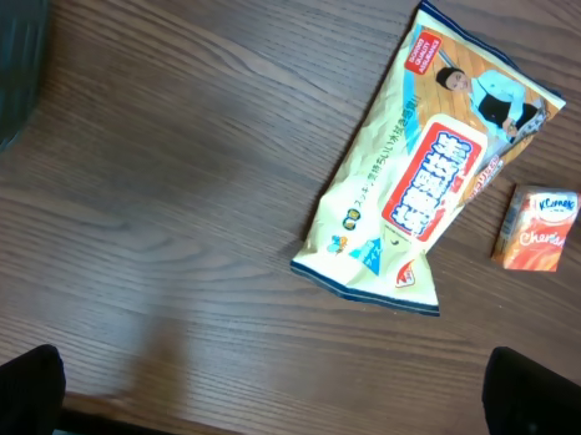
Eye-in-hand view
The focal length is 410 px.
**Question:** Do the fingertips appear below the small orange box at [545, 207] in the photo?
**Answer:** Yes.

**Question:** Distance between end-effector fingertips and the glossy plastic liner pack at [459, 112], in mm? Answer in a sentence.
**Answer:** The straight-line distance between the gripper tips and the glossy plastic liner pack at [459, 112] is 278 millimetres.

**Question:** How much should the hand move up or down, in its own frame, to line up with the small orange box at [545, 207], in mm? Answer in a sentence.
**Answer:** The up/down offset of the small orange box at [545, 207] from the tool axis, in gripper coordinates, is 72 millimetres down.

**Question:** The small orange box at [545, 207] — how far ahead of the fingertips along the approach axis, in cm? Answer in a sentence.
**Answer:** The approach depth from the fingertips to the small orange box at [545, 207] is about 26.0 centimetres.

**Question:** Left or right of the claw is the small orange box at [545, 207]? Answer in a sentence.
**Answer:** Compared with the jaws, the small orange box at [545, 207] is off to the right.

